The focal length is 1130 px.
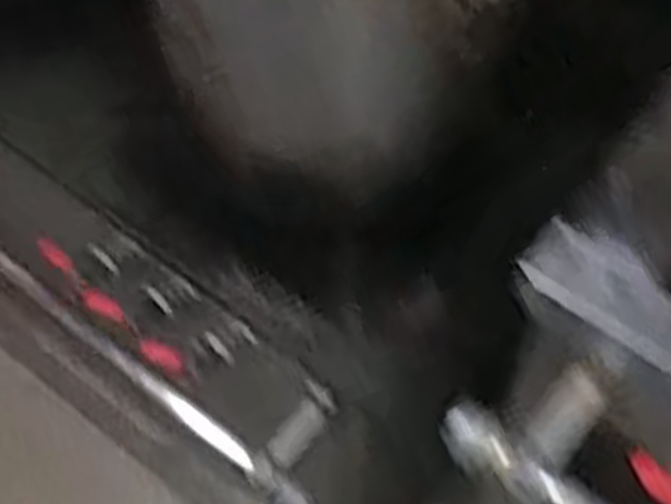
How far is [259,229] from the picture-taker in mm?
1296

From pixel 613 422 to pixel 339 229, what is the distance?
0.530m

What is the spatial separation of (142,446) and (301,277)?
449mm

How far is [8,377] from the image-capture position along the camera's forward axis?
166.9cm

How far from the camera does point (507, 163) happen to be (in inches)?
50.00

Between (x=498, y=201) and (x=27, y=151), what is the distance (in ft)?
1.780

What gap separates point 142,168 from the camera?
4.194ft

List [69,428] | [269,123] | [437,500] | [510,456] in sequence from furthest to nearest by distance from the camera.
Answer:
[69,428]
[437,500]
[269,123]
[510,456]

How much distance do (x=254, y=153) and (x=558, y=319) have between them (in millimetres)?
529

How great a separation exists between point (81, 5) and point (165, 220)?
262 mm

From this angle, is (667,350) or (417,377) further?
(417,377)

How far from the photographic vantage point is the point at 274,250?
1.302m

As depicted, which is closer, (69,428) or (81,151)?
(81,151)

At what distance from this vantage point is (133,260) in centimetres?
130.5

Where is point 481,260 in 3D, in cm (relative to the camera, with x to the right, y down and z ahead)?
(16.6, 1.0, 129.2)

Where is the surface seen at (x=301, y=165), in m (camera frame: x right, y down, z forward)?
(-0.039, -0.098, 1.272)

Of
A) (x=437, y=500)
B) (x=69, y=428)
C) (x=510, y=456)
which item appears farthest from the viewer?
(x=69, y=428)

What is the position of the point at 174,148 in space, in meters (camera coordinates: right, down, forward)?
(-0.179, -0.114, 1.253)

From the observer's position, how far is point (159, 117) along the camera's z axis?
1.234m

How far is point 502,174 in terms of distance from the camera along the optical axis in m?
1.274

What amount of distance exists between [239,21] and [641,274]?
509mm

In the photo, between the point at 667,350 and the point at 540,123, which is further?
the point at 540,123

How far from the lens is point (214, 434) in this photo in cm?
119.9
